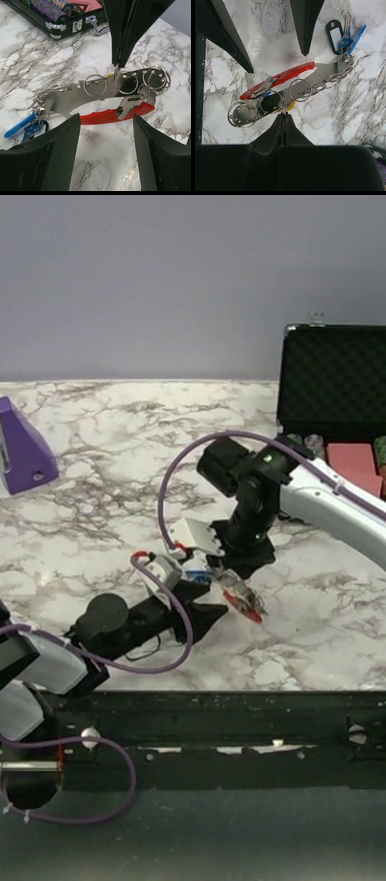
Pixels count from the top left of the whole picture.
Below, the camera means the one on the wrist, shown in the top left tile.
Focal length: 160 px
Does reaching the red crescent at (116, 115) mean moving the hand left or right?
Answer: right
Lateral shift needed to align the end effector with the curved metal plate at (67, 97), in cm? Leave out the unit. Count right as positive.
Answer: -4.5
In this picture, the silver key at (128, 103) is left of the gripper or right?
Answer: right
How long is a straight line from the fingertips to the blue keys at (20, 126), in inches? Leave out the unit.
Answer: 5.0
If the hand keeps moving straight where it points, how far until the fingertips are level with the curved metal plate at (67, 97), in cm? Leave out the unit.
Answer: 3.4
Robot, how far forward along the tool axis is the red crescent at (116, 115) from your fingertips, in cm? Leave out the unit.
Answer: 3.4
